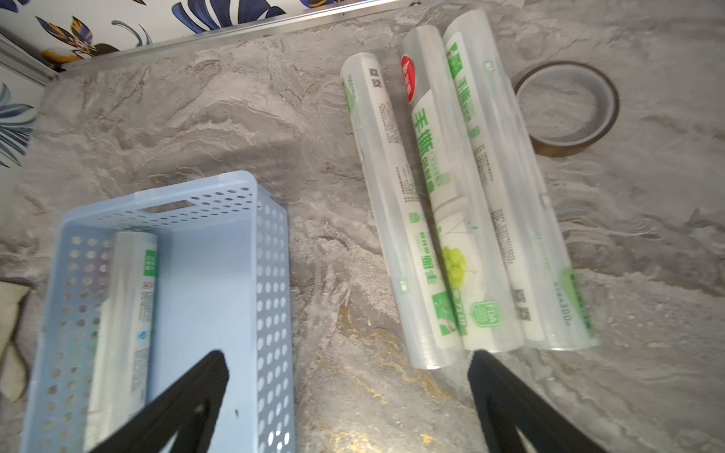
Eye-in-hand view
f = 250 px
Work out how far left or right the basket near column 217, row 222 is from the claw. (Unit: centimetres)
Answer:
Left 17.7 cm.
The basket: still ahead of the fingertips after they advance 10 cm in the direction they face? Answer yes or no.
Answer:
Yes.
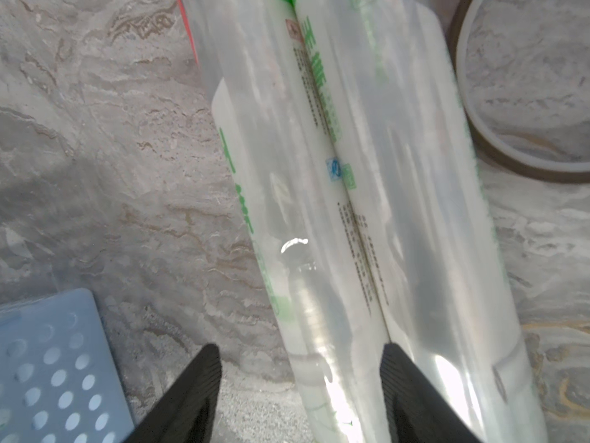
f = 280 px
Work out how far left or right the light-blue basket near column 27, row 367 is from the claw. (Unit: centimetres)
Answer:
Left 17.1 cm.
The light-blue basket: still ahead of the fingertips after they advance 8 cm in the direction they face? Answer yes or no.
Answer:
No.
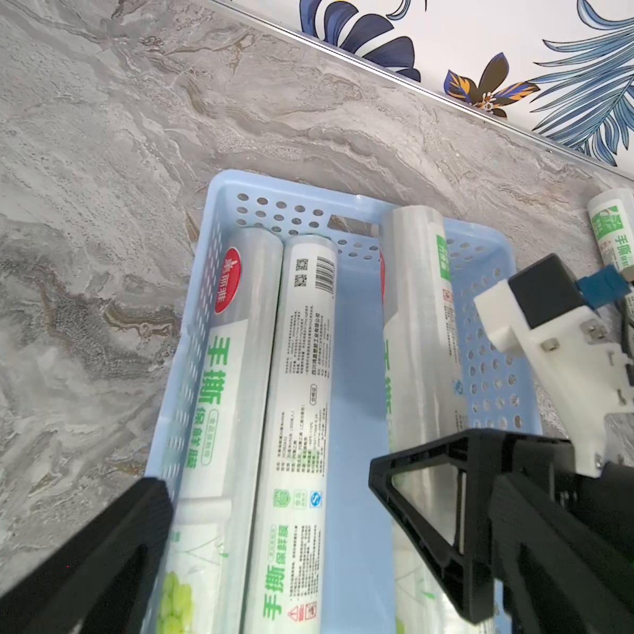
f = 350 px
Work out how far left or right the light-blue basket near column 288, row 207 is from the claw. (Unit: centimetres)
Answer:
Left 3.4 cm.
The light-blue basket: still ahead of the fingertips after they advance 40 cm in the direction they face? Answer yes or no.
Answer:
No.
